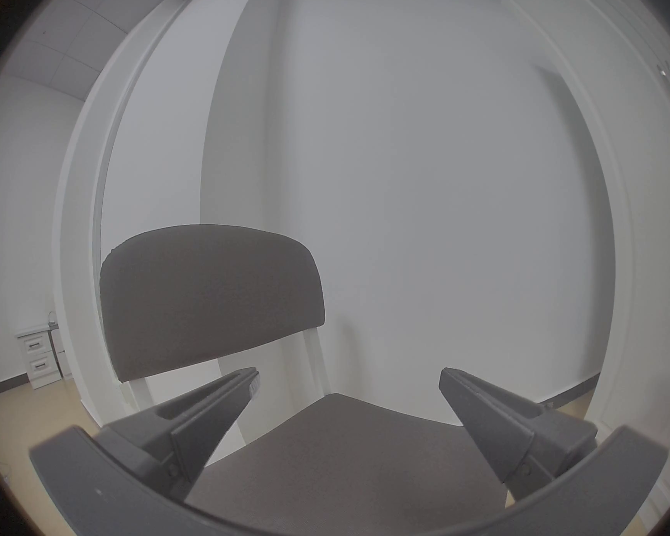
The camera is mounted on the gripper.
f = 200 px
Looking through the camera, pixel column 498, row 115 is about 18 in away.
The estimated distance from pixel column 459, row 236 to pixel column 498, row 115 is 20 in.
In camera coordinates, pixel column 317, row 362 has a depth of 17 in.
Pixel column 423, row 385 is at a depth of 22 in.
